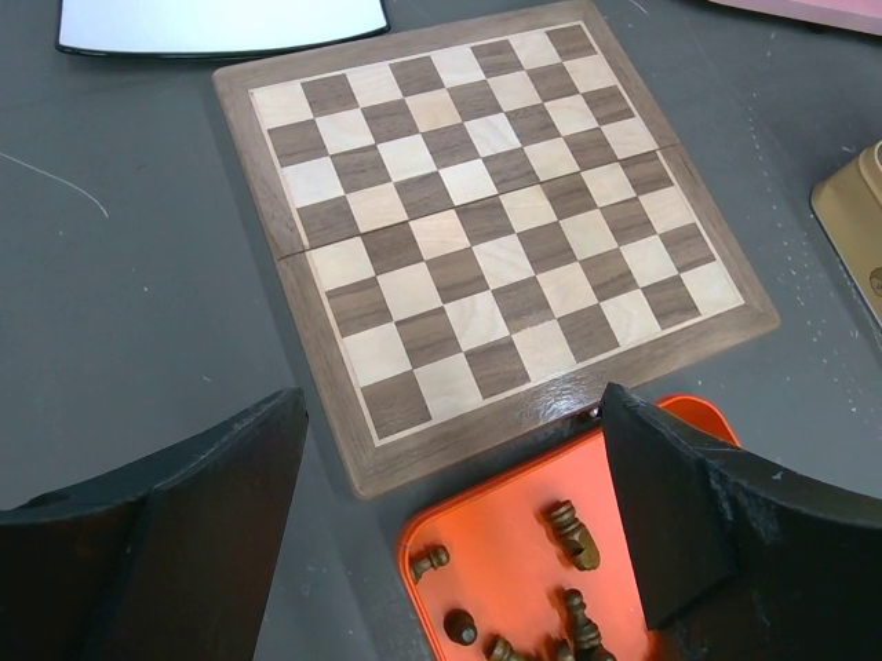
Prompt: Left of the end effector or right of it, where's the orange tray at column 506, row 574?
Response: right

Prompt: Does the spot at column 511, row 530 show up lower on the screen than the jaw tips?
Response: yes

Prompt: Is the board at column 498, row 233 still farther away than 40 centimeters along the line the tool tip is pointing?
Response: no

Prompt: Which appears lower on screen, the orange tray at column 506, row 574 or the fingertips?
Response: the orange tray at column 506, row 574

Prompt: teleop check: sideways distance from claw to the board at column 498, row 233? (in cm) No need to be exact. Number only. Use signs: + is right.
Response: +3

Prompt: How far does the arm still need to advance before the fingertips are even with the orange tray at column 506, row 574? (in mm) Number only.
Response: 6

